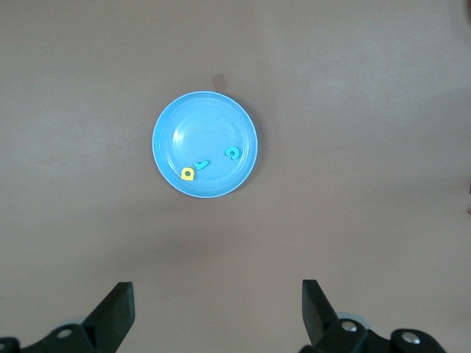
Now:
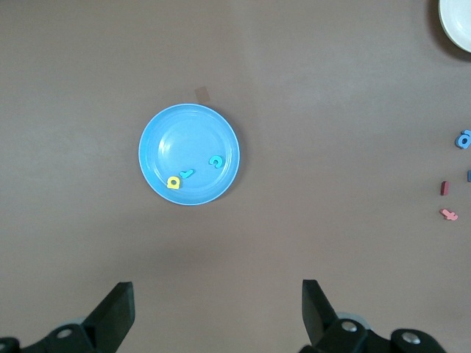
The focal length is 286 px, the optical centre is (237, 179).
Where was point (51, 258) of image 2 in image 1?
[62, 248]
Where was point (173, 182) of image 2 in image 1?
[187, 173]
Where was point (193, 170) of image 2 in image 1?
[208, 162]
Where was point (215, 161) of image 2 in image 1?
[232, 152]
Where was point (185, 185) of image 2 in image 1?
[199, 177]
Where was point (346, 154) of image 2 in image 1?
[370, 148]
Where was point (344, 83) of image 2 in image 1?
[370, 72]
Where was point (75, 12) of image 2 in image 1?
out of view
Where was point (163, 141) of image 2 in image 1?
[177, 130]
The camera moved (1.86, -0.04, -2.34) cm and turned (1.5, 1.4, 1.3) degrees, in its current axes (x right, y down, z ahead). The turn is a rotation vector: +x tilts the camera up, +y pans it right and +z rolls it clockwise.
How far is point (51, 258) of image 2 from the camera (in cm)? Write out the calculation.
In image 1: (62, 248)
Lens distortion: small
With the camera's turn undone = (62, 248) rotated by (-1.5, -1.4, -1.3) degrees = (53, 261)
Parallax in y = 261 - 258 = 3 px, too small to triangulate
Estimated depth: about 61.8 cm
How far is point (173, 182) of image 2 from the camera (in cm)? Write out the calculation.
In image 1: (187, 173)
Lens distortion: small
With the camera's turn undone = (187, 173) rotated by (-1.5, -1.4, -1.3) degrees = (180, 182)
Parallax in x = 180 - 173 = 7 px, too small to triangulate
Estimated depth: about 57.6 cm
